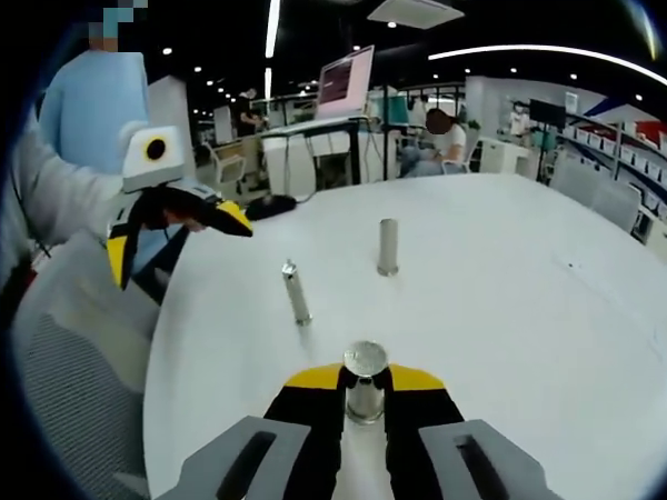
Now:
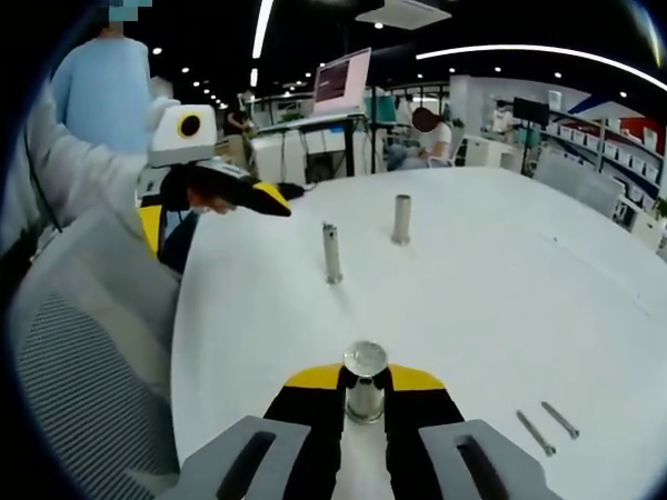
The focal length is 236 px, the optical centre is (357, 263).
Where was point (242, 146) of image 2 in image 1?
[255, 146]
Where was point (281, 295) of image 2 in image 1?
[247, 333]
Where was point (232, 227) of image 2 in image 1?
[214, 243]
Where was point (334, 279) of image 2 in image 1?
[302, 321]
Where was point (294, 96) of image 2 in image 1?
[309, 95]
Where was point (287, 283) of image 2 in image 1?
[255, 320]
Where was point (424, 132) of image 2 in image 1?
[437, 135]
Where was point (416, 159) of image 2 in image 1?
[430, 162]
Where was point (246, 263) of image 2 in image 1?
[221, 291]
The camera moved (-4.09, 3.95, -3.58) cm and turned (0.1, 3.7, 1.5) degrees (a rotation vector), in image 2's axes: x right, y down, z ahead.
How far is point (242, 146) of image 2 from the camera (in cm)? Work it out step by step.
Match in image 1: (255, 146)
Lens distortion: too large to triangulate
Depth by eye ≈ 283.3 cm
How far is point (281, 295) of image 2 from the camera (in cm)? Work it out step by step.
Match in image 1: (247, 333)
Lens distortion: too large to triangulate
Depth by eye ≈ 23.5 cm
